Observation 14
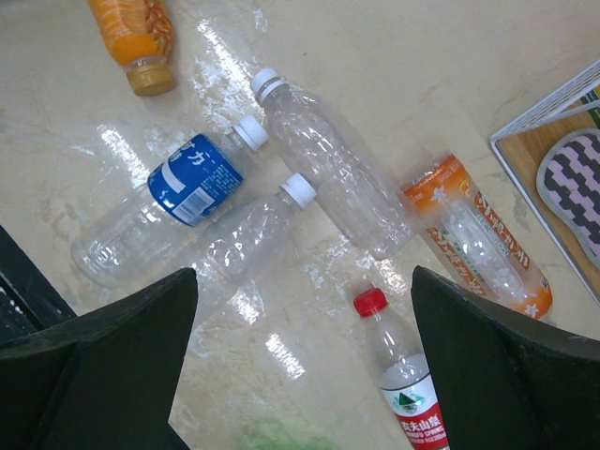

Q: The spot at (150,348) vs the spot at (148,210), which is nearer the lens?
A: spot at (150,348)
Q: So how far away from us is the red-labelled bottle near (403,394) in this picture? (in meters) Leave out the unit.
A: 0.342
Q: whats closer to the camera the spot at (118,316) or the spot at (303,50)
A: spot at (118,316)
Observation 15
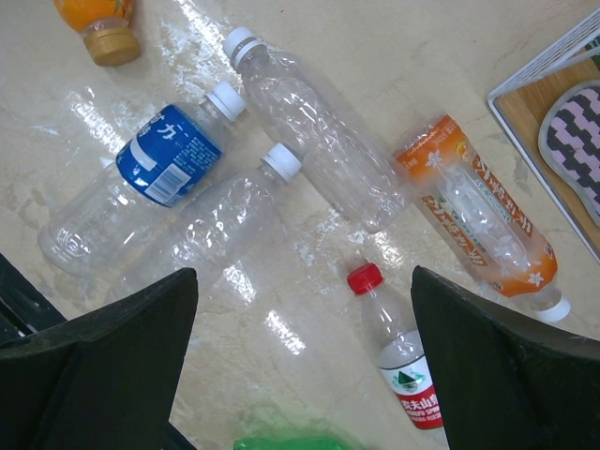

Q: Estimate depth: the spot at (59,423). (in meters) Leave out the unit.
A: 0.069
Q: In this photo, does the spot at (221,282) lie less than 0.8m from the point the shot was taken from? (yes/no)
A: Yes
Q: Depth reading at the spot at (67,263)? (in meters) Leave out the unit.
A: 0.307
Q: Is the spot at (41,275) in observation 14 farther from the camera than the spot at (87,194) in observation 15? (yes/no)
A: Yes
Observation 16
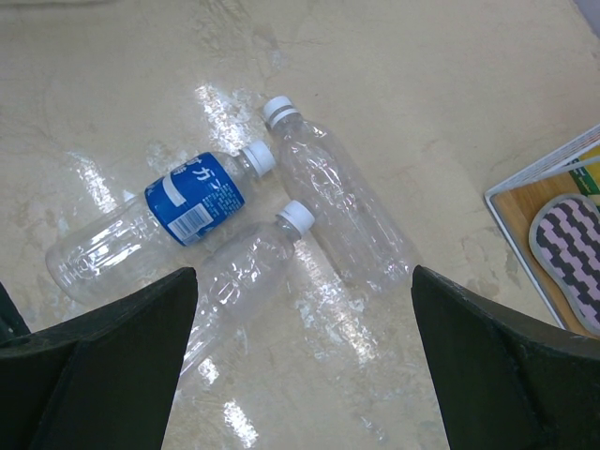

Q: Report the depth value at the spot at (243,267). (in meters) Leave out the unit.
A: 0.318
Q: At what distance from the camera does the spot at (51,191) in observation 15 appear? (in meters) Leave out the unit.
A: 0.355
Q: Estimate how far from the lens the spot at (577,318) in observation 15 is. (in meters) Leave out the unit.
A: 0.388
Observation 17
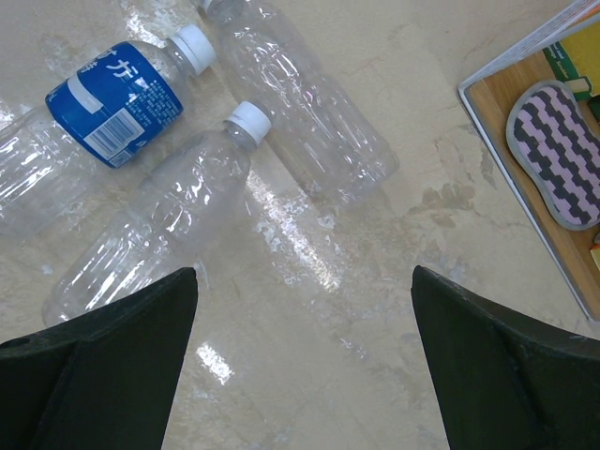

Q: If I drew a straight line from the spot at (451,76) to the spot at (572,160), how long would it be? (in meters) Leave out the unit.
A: 0.144
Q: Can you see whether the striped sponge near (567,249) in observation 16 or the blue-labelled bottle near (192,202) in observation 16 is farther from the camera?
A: striped sponge
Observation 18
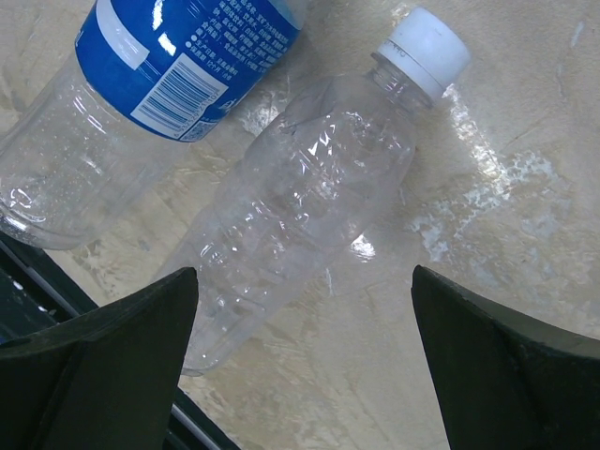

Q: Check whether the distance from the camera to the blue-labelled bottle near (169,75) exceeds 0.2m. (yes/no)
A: No
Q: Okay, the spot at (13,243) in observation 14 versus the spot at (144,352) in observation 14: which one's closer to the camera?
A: spot at (144,352) in observation 14
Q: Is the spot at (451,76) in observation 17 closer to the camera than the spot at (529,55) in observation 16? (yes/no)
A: Yes
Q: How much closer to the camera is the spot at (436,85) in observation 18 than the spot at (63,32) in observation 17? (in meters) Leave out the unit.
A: 0.149
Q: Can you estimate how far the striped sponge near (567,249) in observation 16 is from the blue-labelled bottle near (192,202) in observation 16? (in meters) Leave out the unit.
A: 0.371
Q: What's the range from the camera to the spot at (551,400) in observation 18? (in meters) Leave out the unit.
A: 0.063
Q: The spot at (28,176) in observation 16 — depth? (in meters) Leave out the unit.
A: 0.357
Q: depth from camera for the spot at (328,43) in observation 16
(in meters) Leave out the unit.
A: 0.405
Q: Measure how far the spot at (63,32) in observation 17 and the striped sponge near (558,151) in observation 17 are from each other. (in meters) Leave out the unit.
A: 0.445
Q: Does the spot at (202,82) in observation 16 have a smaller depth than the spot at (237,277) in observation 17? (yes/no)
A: No
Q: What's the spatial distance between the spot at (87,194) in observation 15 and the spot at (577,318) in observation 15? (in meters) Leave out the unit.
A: 0.495
